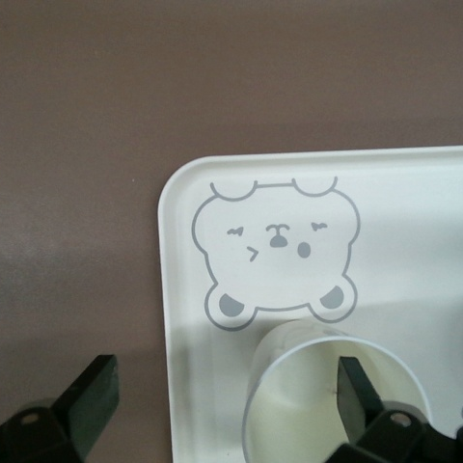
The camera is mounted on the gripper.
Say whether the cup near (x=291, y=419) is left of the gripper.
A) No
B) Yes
A
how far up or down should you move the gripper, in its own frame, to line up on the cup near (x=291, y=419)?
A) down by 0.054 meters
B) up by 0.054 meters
A
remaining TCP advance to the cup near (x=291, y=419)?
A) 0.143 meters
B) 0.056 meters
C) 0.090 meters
B
